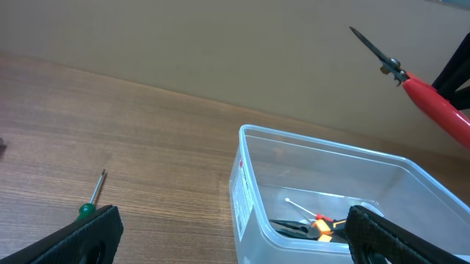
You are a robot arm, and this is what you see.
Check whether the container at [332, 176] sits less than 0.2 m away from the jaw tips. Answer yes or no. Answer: no
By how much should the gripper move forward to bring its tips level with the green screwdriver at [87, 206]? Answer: around 4.8 in
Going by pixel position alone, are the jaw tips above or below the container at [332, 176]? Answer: below
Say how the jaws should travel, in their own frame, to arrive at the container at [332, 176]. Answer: right 6.4 in, then down 6.6 in, then forward 10.0 in
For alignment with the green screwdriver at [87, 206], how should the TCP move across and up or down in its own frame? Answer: left 6.3 in, then down 4.4 in
